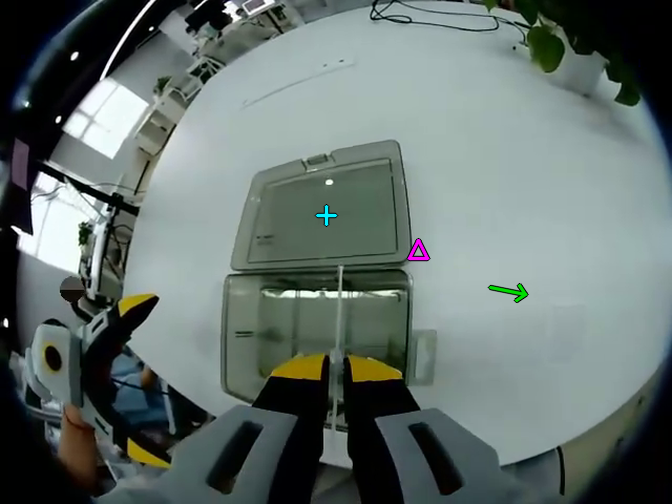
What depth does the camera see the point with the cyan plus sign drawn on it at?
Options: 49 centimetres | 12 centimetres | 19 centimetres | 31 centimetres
19 centimetres
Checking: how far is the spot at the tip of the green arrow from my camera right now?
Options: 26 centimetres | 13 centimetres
13 centimetres
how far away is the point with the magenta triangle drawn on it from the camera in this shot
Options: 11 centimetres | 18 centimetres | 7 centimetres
18 centimetres
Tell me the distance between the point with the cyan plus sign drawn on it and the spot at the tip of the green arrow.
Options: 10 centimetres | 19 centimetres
19 centimetres
